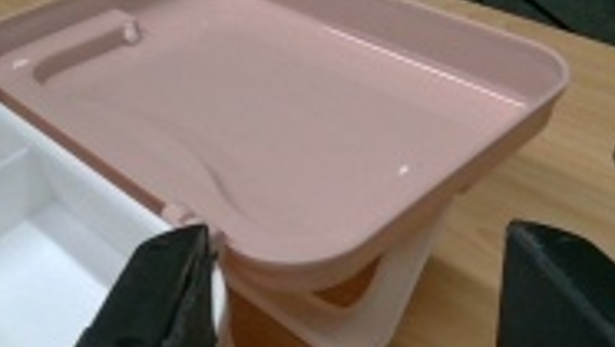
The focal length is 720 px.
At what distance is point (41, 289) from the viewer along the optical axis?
220mm

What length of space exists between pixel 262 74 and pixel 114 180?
0.353 feet

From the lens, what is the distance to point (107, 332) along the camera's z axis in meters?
0.072

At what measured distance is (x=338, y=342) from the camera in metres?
0.262

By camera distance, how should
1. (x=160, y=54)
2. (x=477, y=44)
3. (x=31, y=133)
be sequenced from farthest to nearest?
(x=160, y=54)
(x=477, y=44)
(x=31, y=133)

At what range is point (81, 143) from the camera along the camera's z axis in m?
0.255

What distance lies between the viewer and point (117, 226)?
218mm

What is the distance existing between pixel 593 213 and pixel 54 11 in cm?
27.8

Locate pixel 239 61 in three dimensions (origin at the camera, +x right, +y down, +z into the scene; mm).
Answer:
(-31, -51, 337)

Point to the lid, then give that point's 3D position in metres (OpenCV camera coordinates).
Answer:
[279, 114], at (-0.012, -0.024, 0.301)

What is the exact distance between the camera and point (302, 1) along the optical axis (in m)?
0.359

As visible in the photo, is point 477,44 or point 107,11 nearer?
point 477,44

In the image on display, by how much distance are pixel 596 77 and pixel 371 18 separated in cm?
18.4

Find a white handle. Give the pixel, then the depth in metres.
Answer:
[378, 312], 0.256 metres

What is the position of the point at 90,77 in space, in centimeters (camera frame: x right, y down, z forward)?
(-9.8, -4.3, 32.6)

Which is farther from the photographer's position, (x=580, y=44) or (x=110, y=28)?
(x=580, y=44)

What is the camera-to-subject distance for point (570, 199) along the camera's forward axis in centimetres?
36.9

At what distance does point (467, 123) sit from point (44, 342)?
17.3 cm

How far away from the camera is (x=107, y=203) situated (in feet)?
0.710
